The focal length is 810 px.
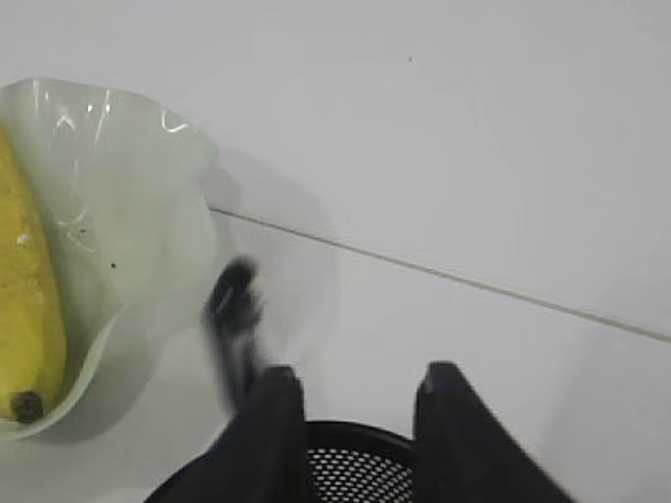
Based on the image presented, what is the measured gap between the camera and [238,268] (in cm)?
37.5

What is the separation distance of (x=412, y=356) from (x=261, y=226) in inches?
4.36

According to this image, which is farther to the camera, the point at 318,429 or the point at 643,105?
the point at 643,105

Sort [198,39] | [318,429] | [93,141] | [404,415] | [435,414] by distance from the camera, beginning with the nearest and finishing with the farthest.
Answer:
[435,414]
[318,429]
[404,415]
[93,141]
[198,39]

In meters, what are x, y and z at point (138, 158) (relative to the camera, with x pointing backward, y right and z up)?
(-0.383, -0.092, 0.044)

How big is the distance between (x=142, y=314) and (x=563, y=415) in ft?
0.576

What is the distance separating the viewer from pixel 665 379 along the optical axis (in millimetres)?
304

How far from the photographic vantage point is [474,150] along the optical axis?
0.423m

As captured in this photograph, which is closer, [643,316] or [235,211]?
[643,316]

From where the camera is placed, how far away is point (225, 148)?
1.470ft

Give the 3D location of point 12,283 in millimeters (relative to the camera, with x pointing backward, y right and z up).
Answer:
(-326, -126, -12)

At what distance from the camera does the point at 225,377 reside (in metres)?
0.328

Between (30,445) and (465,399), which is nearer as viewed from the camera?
(465,399)

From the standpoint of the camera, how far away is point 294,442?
0.100m

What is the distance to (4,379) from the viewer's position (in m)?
0.285

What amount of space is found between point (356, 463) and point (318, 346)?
5.92 inches

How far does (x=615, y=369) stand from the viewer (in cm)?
31.0

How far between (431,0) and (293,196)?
0.727 feet

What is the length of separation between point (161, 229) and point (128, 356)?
0.188 feet

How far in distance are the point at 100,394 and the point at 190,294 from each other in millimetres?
54

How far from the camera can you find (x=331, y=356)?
33.0 cm

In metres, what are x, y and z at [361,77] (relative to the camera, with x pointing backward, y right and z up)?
(-0.489, 0.016, 0.106)

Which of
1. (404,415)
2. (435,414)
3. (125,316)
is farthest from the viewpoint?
(125,316)
